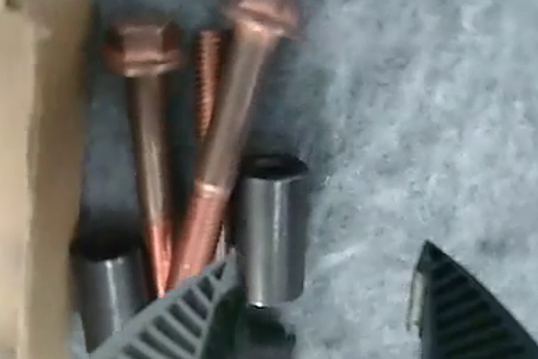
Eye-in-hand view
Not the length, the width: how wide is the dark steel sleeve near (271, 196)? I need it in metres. Approximately 0.017m.
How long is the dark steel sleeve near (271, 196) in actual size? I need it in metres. Approximately 0.039m.
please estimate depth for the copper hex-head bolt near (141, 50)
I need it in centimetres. Approximately 13.3cm.
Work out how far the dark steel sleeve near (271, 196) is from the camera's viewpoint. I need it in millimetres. Approximately 143mm.
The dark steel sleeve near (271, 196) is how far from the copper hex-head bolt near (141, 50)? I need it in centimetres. Approximately 4.2cm.
